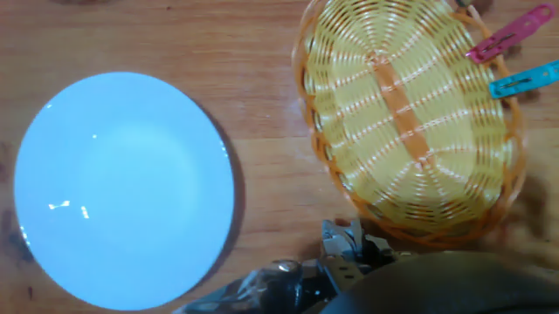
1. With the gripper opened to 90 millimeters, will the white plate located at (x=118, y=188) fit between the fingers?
No.
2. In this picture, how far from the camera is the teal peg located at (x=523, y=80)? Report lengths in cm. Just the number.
29
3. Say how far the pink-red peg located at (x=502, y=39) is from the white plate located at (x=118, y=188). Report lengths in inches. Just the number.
13
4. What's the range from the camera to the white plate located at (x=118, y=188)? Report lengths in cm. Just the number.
37
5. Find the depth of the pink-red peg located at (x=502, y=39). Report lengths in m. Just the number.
0.28
